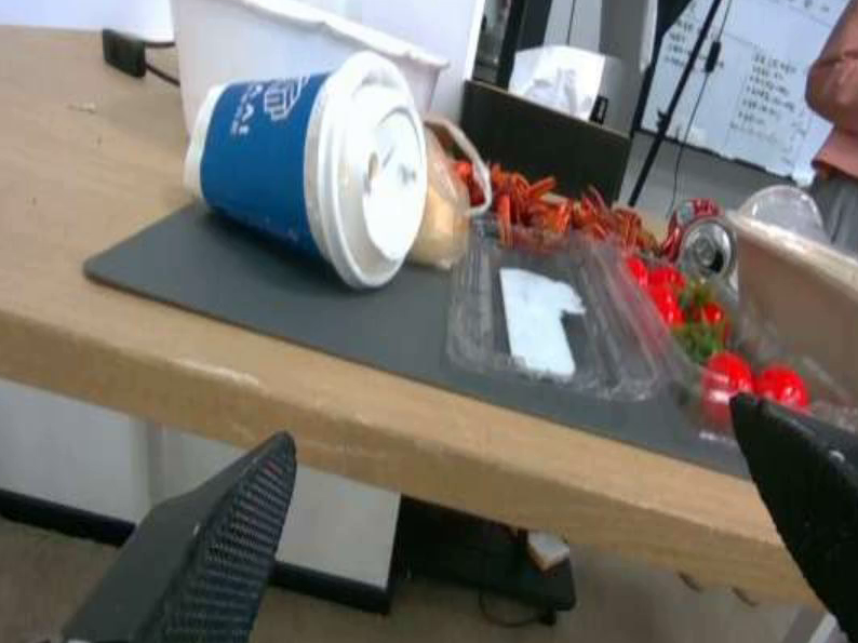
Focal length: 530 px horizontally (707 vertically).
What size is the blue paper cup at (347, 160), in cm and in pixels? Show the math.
Real size ≈ 12.2 cm
Edge pixels: (215, 86), (424, 204)
Size in pixels = √((424 - 215)² + (204 - 86)²) = 240 px
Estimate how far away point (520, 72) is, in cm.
69.3
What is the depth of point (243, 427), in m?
0.192
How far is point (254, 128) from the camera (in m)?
0.255
